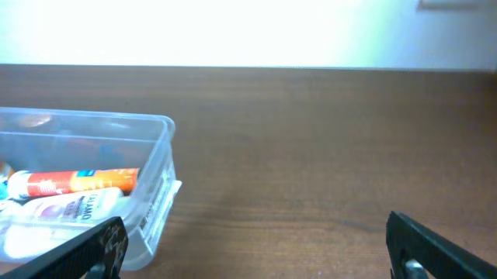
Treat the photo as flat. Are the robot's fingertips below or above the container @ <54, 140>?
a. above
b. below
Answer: b. below
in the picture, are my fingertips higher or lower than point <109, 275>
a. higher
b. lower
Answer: a. higher
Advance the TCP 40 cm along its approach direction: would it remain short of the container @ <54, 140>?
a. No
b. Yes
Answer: a. No
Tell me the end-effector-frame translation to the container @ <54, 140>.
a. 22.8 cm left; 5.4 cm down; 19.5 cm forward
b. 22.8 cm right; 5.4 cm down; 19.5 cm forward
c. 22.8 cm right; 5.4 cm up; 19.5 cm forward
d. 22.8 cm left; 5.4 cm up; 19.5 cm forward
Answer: a. 22.8 cm left; 5.4 cm down; 19.5 cm forward
